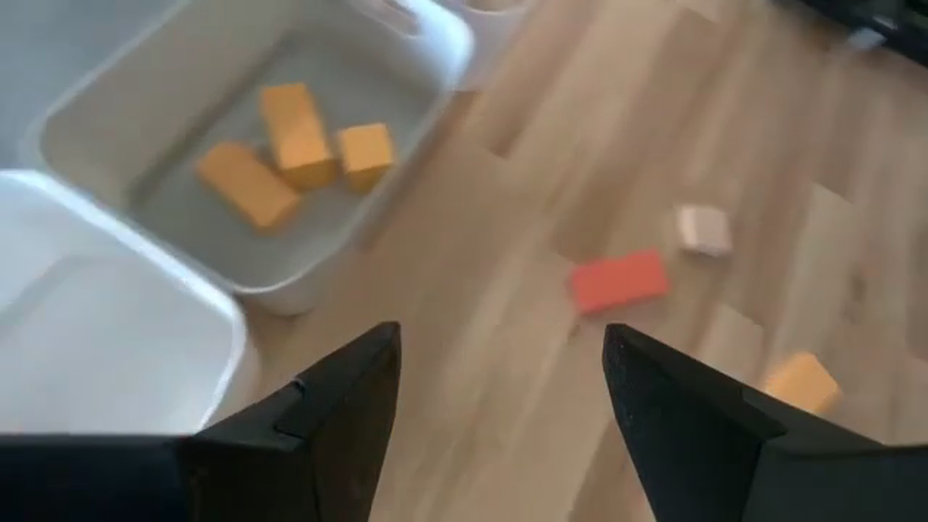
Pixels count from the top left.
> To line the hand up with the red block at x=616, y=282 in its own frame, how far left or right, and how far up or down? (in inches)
In gripper coordinates, pointing the fingers straight at the red block at x=616, y=282 calls for a shift of 3.3 inches right and 2.2 inches down.
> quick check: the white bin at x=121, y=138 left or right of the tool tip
To grasp the white bin at x=121, y=138, the jaws have to slide left.
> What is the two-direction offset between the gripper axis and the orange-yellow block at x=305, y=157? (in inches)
The alignment correction needed for the orange-yellow block at x=305, y=157 in the tool frame is 4.2 inches left and 0.8 inches up.
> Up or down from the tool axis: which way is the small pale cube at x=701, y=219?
To aim directly at the small pale cube at x=701, y=219, the end effector must shift, in its own frame, down.
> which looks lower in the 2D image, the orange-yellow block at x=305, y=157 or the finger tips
The finger tips are lower in the 2D image.
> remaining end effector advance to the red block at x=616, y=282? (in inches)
The red block at x=616, y=282 lies ahead of the gripper tips, along the gripper axis, by 7.2 inches.
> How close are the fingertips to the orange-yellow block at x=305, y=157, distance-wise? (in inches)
From the fingertips, the distance to the orange-yellow block at x=305, y=157 comes to 8.5 inches.
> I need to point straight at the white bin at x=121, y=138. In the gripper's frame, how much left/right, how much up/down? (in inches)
The sideways and vertical offset from the gripper's axis to the white bin at x=121, y=138 is 7.7 inches left and 1.4 inches up.
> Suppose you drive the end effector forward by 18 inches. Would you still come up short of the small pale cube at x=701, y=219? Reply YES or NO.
NO.
